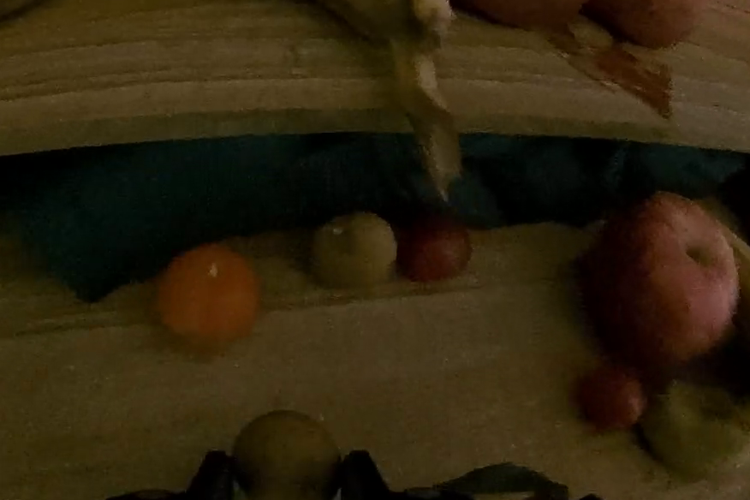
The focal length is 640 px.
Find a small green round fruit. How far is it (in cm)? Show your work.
Position in the image: (285, 460)
Edge pixels: (240, 479), (338, 445)
Span in the image = √((338 - 240)² + (479 - 445)²) = 104 px
Actual span ≈ 2.7 cm
Depth = focal length · actual span / span in the image = 640 · 2.7 / 104 = 16.6 cm
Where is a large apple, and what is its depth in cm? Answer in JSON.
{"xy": [663, 279], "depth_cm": 19.7}
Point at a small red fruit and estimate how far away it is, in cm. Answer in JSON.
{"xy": [436, 247], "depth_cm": 21.9}
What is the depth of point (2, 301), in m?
0.199
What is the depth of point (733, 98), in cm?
22.9
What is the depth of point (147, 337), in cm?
20.3
